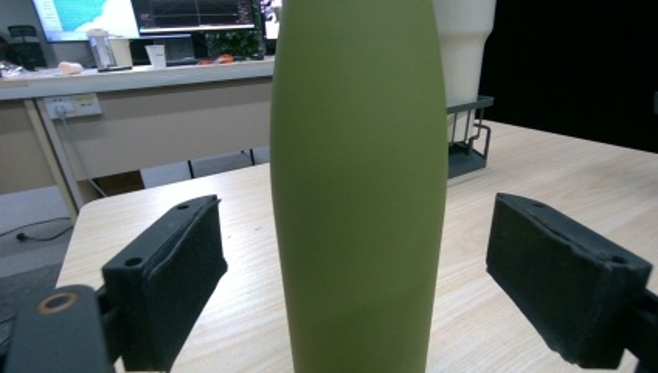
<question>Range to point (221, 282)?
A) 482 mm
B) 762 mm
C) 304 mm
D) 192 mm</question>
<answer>C)</answer>
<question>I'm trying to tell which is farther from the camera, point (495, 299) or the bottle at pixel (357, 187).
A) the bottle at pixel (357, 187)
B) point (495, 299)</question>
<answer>B)</answer>
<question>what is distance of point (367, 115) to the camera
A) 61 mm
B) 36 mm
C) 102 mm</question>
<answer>C)</answer>
